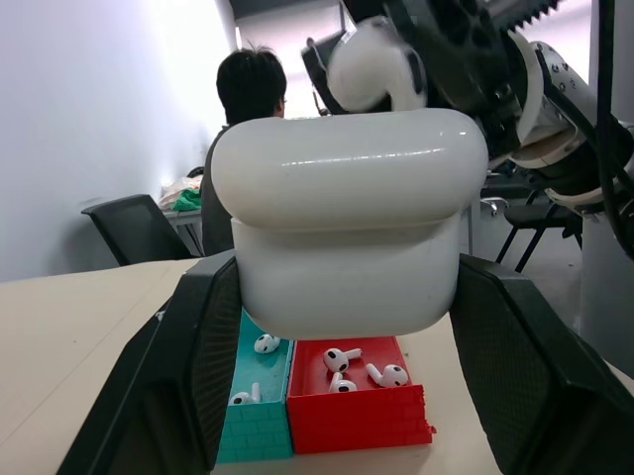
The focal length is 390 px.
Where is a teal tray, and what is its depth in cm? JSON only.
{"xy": [260, 421], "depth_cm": 21.7}
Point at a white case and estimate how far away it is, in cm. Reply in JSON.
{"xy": [349, 223], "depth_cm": 7.9}
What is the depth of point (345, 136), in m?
0.077
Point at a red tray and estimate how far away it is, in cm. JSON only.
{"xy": [357, 407], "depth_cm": 21.0}
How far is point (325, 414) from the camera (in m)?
0.213
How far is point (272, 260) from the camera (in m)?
0.086
